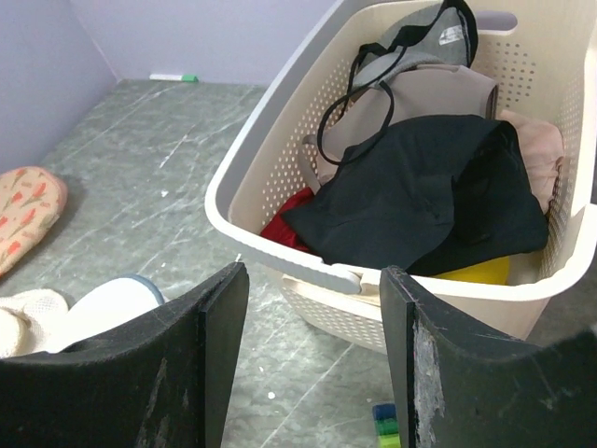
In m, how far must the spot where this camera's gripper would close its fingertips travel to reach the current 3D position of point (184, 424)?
0.072

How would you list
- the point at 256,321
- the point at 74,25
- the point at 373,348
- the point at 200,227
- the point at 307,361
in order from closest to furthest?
1. the point at 373,348
2. the point at 307,361
3. the point at 256,321
4. the point at 200,227
5. the point at 74,25

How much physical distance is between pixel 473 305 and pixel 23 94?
867 mm

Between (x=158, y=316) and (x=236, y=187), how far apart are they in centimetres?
24.7

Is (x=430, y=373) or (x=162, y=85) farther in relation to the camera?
(x=162, y=85)

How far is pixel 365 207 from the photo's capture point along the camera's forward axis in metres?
0.308

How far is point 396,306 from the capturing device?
113mm

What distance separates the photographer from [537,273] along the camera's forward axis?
1.178ft

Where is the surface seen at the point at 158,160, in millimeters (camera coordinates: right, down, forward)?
(-232, -107, 693)

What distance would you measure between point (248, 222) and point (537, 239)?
0.230 metres

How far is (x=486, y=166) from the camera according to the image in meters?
0.323

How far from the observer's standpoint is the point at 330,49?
1.457 ft

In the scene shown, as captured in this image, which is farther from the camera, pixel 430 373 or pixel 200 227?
pixel 200 227

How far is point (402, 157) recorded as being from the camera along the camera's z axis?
0.301 metres

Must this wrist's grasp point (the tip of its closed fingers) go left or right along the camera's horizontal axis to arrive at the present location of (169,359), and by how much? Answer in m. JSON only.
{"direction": "left", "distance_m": 0.031}

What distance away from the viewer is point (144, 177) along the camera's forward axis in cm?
67.4

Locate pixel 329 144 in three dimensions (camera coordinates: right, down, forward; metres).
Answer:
(0.033, -0.082, 0.413)

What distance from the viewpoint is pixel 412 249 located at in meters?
0.260

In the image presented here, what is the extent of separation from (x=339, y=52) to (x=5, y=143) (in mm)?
652

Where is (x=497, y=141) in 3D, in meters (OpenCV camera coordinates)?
(0.169, -0.070, 0.330)

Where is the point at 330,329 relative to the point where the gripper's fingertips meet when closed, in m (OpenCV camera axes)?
(0.027, 0.085, 0.248)

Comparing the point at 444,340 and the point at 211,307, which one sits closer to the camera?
the point at 444,340

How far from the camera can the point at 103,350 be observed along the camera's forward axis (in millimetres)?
73

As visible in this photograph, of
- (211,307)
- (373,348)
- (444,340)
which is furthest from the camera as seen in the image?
(373,348)

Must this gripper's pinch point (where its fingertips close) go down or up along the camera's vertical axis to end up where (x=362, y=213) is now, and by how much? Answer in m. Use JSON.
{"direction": "up", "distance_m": 0.026}

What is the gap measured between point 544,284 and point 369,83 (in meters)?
0.242

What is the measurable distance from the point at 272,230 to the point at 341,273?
135 millimetres
